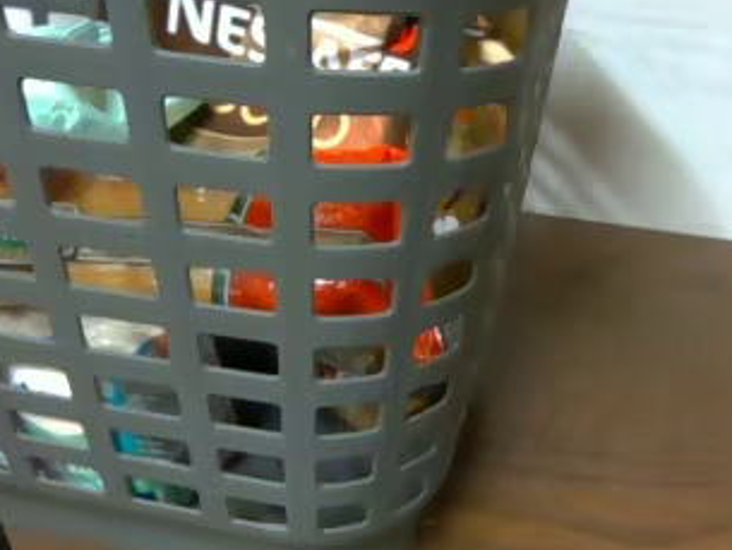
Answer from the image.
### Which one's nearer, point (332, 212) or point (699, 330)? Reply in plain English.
It's point (332, 212).

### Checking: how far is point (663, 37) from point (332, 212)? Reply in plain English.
Looks like 41.8 cm.

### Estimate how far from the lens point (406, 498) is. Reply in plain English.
Point (406, 498) sits about 27.6 cm away.

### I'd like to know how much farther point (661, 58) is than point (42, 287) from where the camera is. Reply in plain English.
32.4 cm more distance.

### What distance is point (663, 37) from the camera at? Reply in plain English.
That's 54.5 cm.

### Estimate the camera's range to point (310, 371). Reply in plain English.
Point (310, 371) sits about 22.2 cm away.

